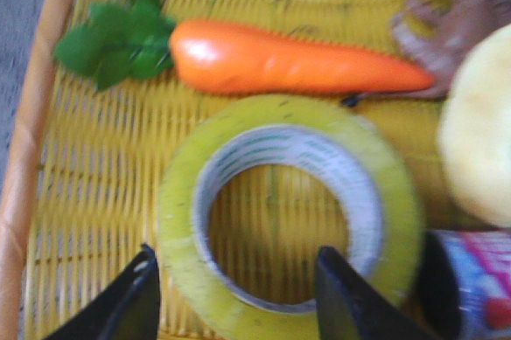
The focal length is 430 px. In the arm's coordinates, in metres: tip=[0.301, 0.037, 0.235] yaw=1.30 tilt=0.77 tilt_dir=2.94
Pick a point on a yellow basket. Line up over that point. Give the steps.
Yellow basket: at (89, 155)
Spot straight below the gripper: (247, 300)
Offset right in the image ≈ -0.078 m
Offset up in the image ≈ 0.075 m
Image right, in the arm's axes = (cos(yaw), sin(yaw)) = (cos(1.30), sin(1.30)) = (0.267, 0.964)
Image up, in the arm's axes = (-sin(yaw), cos(yaw)) = (-0.964, 0.267)
Move = offset right × image right + offset up × image up = -0.078 × (0.267, 0.964) + 0.075 × (-0.964, 0.267) = (-0.093, -0.055) m
Goal = tip + move = (0.301, 0.037) + (-0.093, -0.055) = (0.208, -0.018) m
Distance to move = √((-0.093)² + (-0.055)²) = 0.108 m
Lined up before the move (within 0.02 m)? 0.108 ≥ 0.02, so no
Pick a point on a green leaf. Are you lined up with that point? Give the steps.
Green leaf: at (78, 49)
Spot straight below the gripper: (247, 300)
Offset right in the image ≈ -0.078 m
Offset up in the image ≈ 0.121 m
Image right, in the arm's axes = (cos(yaw), sin(yaw)) = (cos(1.30), sin(1.30)) = (0.267, 0.964)
Image up, in the arm's axes = (-sin(yaw), cos(yaw)) = (-0.964, 0.267)
Move = offset right × image right + offset up × image up = -0.078 × (0.267, 0.964) + 0.121 × (-0.964, 0.267) = (-0.137, -0.043) m
Goal = tip + move = (0.301, 0.037) + (-0.137, -0.043) = (0.164, -0.006) m
Distance to move = √((-0.137)² + (-0.043)²) = 0.144 m
Lined up (within 0.02 m)? 0.144 ≥ 0.02, so no
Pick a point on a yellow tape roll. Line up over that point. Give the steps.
Yellow tape roll: at (305, 133)
Spot straight below the gripper: (247, 300)
Offset right in the image ≈ 0.031 m
Offset up in the image ≈ 0.073 m
Image right, in the arm's axes = (cos(yaw), sin(yaw)) = (cos(1.30), sin(1.30)) = (0.267, 0.964)
Image up, in the arm's axes = (-sin(yaw), cos(yaw)) = (-0.964, 0.267)
Move = offset right × image right + offset up × image up = 0.031 × (0.267, 0.964) + 0.073 × (-0.964, 0.267) = (-0.062, 0.049) m
Goal = tip + move = (0.301, 0.037) + (-0.062, 0.049) = (0.239, 0.086) m
Distance to move = √((-0.062)² + 0.049²) = 0.079 m
Lined up before the move (within 0.02 m)? 0.079 ≥ 0.02, so no
